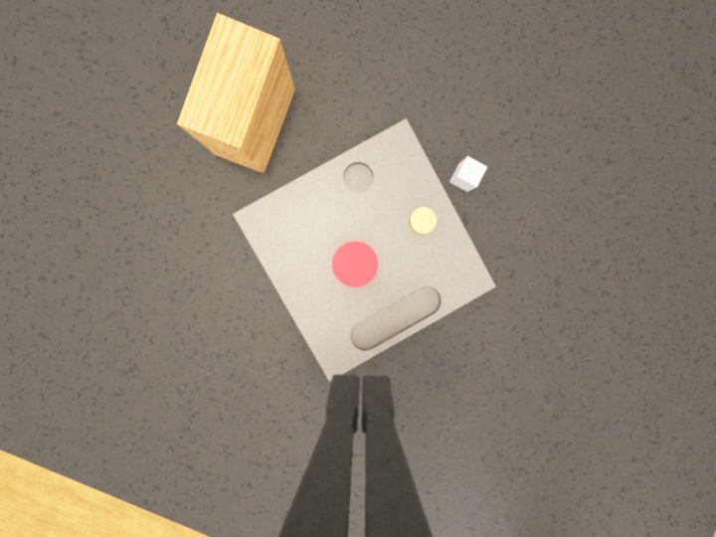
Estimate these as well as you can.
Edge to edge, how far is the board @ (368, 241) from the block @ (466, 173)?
13 mm
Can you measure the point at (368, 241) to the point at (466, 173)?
125 mm
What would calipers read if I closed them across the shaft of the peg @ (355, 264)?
49 mm
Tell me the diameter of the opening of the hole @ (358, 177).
33 mm
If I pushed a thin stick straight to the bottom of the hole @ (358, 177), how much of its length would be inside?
8 mm
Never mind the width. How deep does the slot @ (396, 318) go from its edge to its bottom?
10 mm
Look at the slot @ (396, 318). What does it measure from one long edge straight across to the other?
33 mm
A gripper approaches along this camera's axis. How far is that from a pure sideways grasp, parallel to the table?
87°
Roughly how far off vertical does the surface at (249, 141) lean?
0°
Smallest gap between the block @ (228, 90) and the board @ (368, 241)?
25 mm
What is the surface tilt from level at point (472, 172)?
0°
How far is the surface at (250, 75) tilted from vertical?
90°
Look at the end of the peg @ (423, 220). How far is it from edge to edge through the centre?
28 mm
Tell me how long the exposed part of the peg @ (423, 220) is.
7 mm
